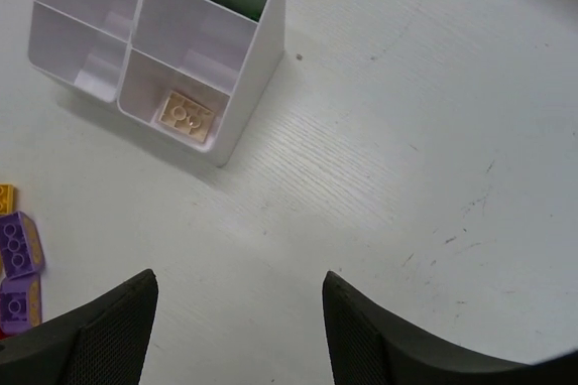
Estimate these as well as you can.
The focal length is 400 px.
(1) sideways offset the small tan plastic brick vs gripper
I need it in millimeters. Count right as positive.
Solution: -67
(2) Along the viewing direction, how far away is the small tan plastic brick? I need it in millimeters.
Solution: 382
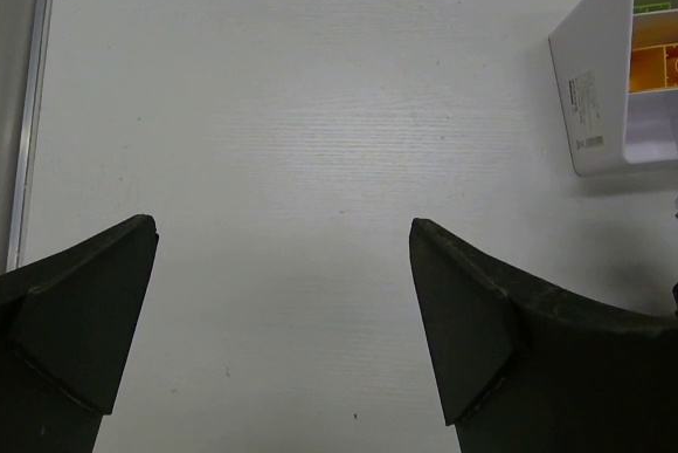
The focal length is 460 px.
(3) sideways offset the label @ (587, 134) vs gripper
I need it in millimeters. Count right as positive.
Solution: +248
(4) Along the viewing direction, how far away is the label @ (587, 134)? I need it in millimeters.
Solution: 381
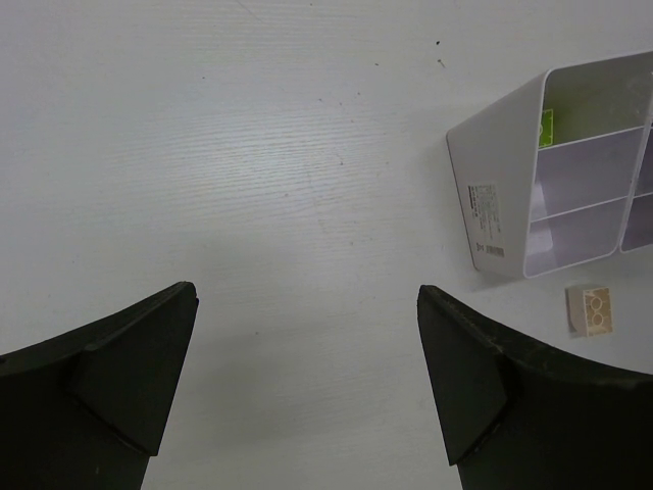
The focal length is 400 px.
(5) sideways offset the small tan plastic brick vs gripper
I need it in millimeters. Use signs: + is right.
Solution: +272
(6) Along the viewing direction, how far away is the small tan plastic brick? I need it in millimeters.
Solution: 394
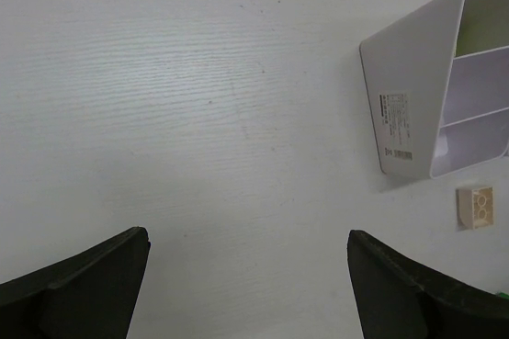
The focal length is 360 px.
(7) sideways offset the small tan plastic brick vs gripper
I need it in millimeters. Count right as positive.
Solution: +250
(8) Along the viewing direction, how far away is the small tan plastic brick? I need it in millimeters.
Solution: 408
